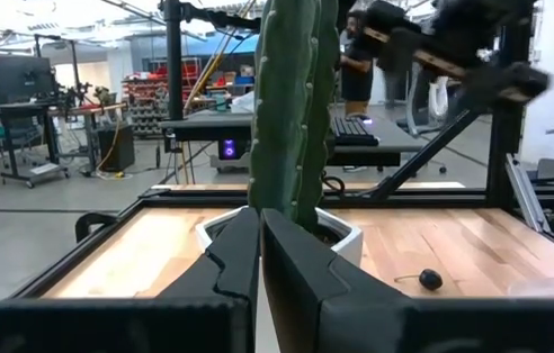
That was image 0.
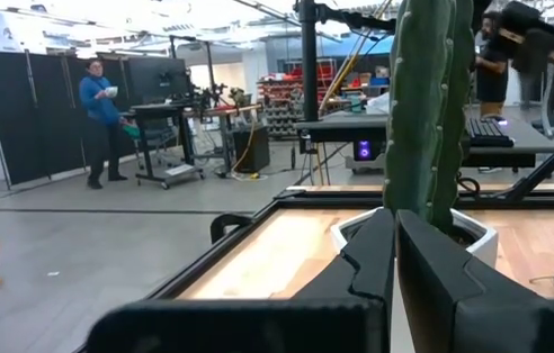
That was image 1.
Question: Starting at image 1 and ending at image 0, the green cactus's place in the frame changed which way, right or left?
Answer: Left.

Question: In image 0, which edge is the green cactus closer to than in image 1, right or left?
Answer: Left.

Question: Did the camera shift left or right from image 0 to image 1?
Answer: Left.

